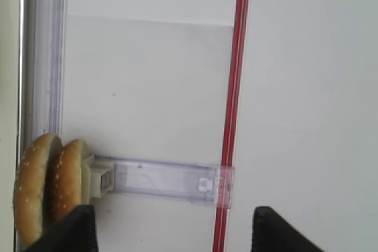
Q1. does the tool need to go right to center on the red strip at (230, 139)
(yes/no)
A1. Yes

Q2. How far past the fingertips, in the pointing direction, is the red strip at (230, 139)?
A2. Approximately 20.3 centimetres

